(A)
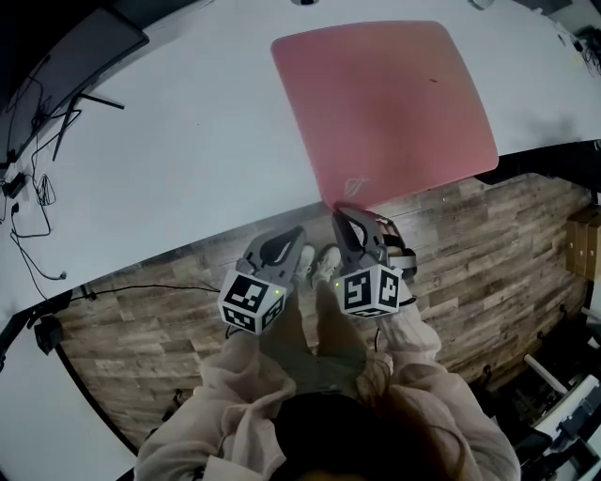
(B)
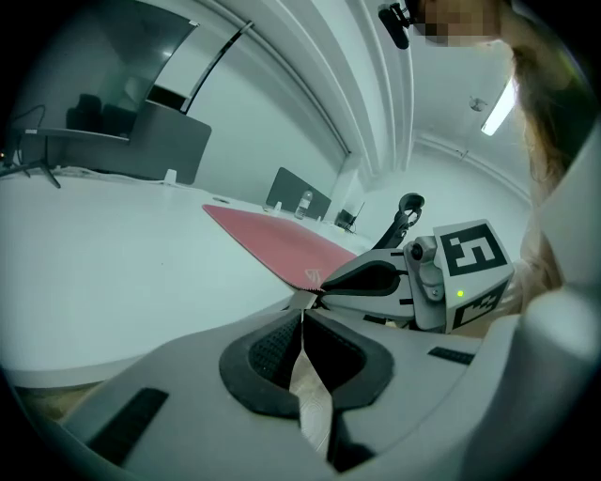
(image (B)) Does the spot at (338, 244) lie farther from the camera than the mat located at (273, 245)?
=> Yes
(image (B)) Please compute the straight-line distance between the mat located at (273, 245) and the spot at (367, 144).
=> 212.0 centimeters
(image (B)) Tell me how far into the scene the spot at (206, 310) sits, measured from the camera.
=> 10.1 centimeters
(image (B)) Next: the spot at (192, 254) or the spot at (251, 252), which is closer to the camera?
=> The spot at (192, 254)
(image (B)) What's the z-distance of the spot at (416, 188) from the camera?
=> 206.2 centimeters
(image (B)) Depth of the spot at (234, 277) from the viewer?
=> 15.9 centimeters
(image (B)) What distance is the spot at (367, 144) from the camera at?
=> 165.6 centimeters
